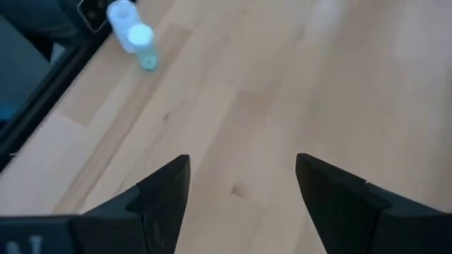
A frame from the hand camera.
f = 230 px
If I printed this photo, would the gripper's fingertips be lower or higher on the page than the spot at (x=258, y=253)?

In the photo, the gripper's fingertips appear higher than the spot at (x=258, y=253).

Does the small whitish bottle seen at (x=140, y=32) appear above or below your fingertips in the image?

The small whitish bottle seen at (x=140, y=32) appears above the fingertips in the image.

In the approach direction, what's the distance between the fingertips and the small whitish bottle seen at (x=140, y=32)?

Around 6.6in to go.

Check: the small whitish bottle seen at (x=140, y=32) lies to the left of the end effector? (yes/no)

Yes

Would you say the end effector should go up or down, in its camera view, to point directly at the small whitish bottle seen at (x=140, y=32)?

Camera frame says up.

